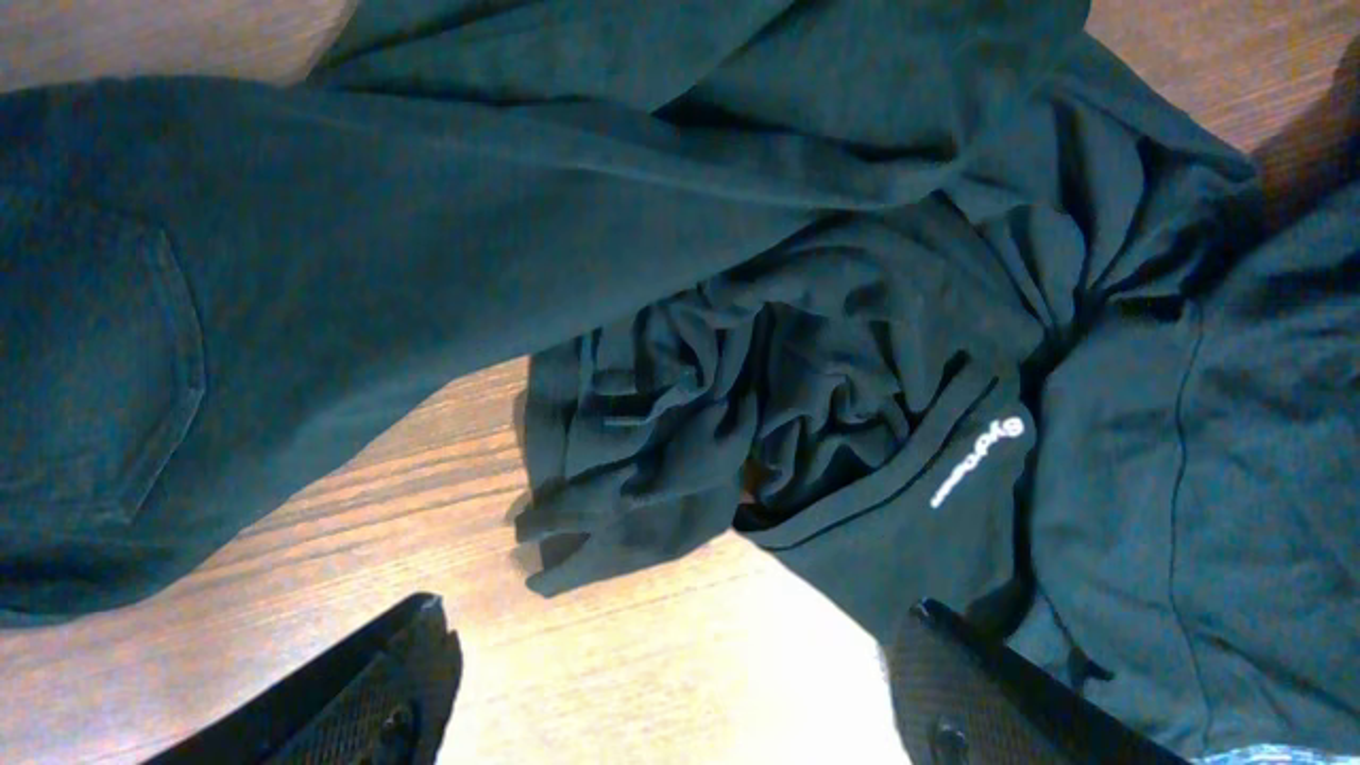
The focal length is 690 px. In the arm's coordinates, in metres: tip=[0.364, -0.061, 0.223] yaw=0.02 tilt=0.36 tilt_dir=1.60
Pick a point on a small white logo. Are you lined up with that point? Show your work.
Small white logo: at (980, 451)
Where the gripper would land: (677, 427)
Gap right in the image ≈ 0.125 m
Gap up in the image ≈ -0.007 m
Image right, in the arm's axes = (cos(yaw), sin(yaw)) = (cos(0.02), sin(0.02)) = (1.000, 0.020)
Image up, in the arm's axes = (-sin(yaw), cos(yaw)) = (-0.020, 1.000)
Move = gap right × image right + gap up × image up = 0.125 × (1.000, 0.020) + (-0.007) × (-0.020, 1.000) = (0.125, -0.005) m
Goal = tip + move = (0.364, -0.061) + (0.125, -0.005) = (0.489, -0.066) m
Length of the move = √(0.125² + (-0.005)²) = 0.125 m
Lined up (within 0.02 m)? 0.125 ≥ 0.02, so no
